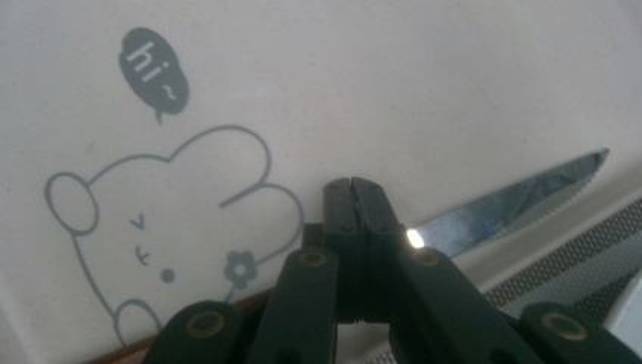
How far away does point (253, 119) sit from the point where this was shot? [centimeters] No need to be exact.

11 cm

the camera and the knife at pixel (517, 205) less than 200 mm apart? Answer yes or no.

Yes

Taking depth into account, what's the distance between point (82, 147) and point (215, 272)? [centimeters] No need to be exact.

6 cm

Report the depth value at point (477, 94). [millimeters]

120 mm

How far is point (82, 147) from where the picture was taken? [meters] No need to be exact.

0.11 m

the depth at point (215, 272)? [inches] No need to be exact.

4 in

